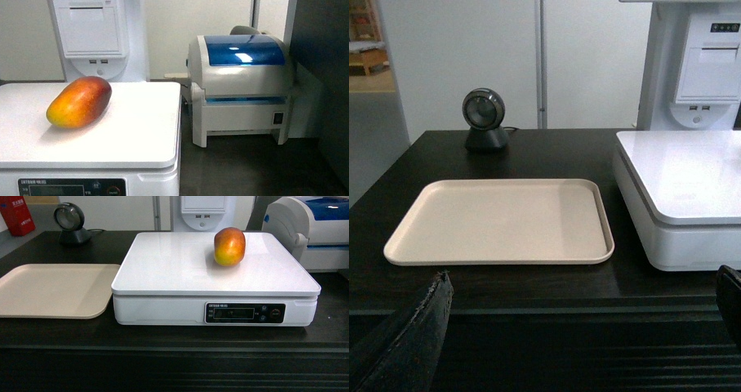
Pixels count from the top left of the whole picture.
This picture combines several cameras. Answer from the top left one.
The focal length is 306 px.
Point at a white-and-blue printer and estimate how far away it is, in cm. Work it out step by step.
Position in the image: (242, 88)
Opposite edges: (188, 88), (299, 83)
Apparent size = √((299 − 188)² + (88 − 83)²) = 111 px
True size ≈ 18.5 cm
Depth = focal length × true size ÷ apparent size = 306 × 18.5 ÷ 111 = 51.0 cm
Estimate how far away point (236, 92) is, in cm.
50.0
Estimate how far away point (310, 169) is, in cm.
49.7
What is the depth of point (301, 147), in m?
0.556
